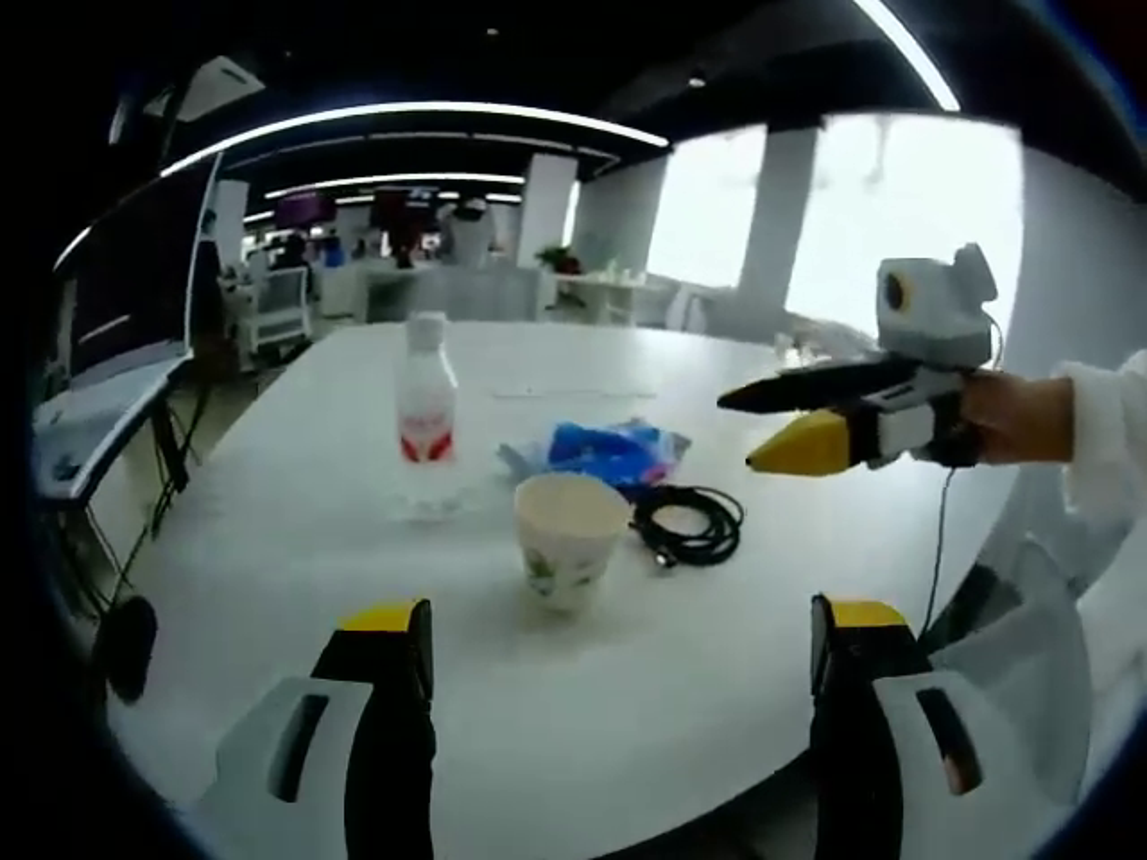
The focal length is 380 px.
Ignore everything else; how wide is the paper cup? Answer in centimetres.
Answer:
6.8 centimetres.
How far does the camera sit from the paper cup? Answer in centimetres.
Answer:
21.3 centimetres.
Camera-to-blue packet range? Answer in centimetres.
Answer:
41.3 centimetres.
